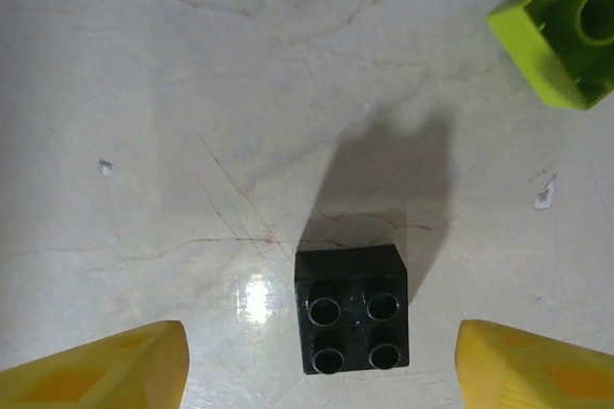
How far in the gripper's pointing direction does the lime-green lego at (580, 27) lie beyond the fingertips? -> ~0.038 m
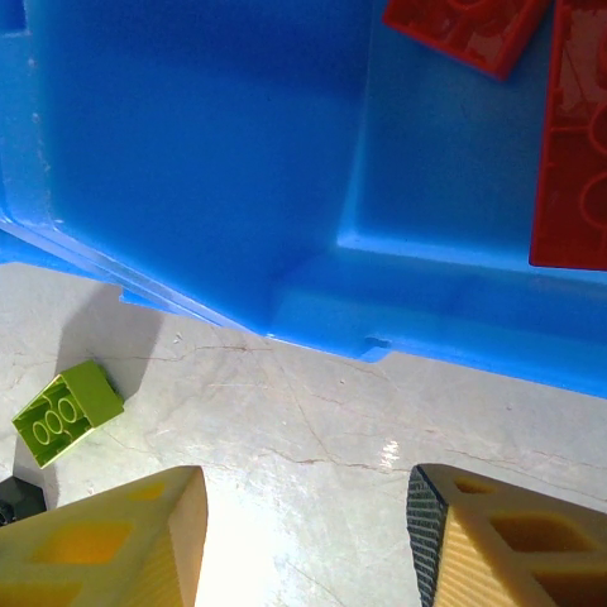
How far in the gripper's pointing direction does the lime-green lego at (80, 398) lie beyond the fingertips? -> ~0.123 m
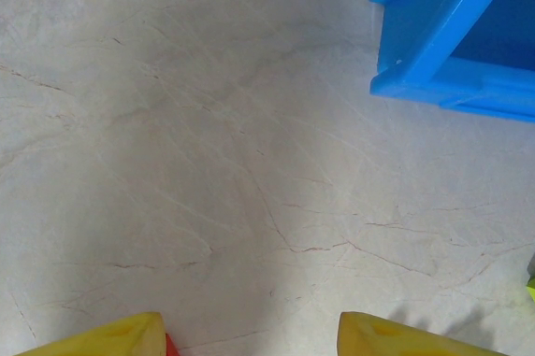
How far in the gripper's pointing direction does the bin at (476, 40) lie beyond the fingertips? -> ~0.174 m
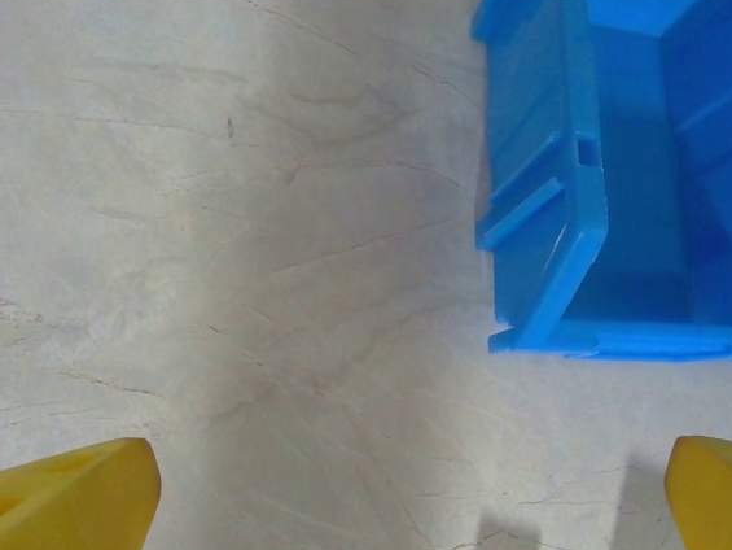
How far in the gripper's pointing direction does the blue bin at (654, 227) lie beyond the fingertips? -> ~0.227 m
